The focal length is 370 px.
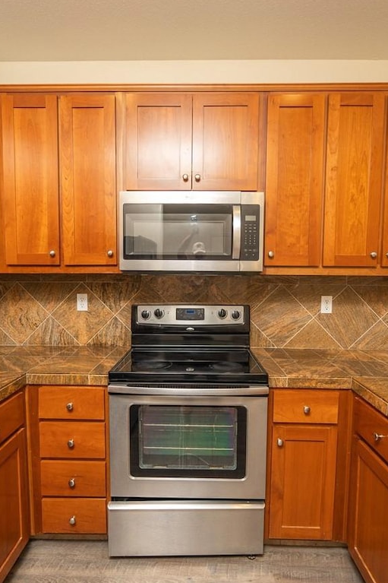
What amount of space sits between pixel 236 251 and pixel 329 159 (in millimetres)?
700

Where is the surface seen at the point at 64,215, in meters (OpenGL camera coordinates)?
(-0.71, 0.42, -2.02)

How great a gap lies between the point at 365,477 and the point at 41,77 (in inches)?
112

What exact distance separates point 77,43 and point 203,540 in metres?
2.75

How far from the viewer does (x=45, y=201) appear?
2.02m

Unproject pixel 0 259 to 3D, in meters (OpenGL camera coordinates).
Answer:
(-1.09, 0.18, -2.04)

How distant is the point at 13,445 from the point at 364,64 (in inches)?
113

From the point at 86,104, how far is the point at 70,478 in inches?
76.6

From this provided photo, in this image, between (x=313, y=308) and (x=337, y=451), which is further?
(x=313, y=308)

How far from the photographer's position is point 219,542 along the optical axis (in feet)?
5.87

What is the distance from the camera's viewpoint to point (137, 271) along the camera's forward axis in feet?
6.48

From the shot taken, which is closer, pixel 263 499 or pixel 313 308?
pixel 263 499

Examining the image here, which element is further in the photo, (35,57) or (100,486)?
(35,57)

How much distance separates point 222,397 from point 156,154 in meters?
1.32

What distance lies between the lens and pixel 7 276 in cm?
235

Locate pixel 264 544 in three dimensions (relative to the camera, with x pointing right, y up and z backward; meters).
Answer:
(0.37, -1.31, -1.88)

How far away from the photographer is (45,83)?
7.35ft

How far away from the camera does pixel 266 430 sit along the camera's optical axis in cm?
179

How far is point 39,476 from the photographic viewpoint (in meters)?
1.82

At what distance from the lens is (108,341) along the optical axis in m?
2.37

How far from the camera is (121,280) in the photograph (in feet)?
7.69
